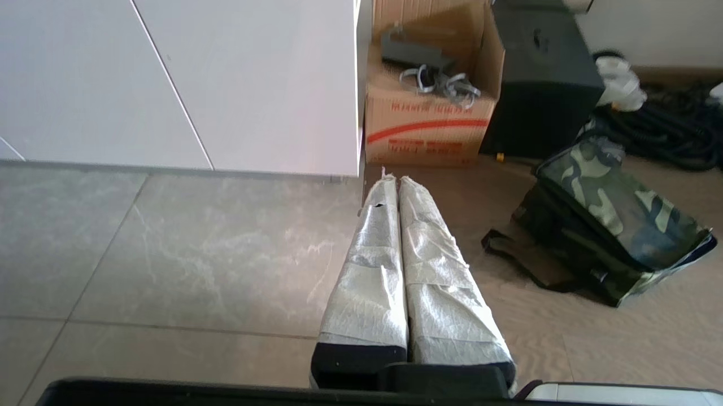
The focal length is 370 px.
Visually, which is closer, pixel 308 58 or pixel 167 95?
pixel 308 58

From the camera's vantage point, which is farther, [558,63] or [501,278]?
[558,63]

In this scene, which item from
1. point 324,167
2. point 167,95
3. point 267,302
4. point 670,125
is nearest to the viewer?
point 167,95

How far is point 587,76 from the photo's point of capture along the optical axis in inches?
34.53

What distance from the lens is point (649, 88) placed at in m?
1.256

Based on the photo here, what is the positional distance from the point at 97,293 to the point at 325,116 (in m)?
0.648

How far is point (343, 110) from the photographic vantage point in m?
0.715

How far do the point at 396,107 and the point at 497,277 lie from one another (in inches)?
18.22

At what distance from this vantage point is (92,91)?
0.722m

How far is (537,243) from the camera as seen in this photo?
88.4 centimetres

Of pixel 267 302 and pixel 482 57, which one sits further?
pixel 482 57

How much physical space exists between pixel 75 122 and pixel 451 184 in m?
0.907

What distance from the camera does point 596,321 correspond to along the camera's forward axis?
0.777 m

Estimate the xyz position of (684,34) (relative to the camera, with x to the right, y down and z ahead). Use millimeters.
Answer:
(1006, -546, 1144)

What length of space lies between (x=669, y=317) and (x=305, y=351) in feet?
2.556

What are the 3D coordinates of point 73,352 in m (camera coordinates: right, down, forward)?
(-0.592, 0.295, 0.739)

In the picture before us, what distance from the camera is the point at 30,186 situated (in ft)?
3.299

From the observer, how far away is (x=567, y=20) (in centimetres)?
104.1

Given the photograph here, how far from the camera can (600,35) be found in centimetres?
115.5

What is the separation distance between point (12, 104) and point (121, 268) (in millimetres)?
413

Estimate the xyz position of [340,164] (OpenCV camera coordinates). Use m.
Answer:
(-0.054, -0.102, 0.849)

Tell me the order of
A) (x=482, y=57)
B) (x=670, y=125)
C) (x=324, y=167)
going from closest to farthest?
1. (x=324, y=167)
2. (x=482, y=57)
3. (x=670, y=125)

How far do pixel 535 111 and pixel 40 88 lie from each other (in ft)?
3.621
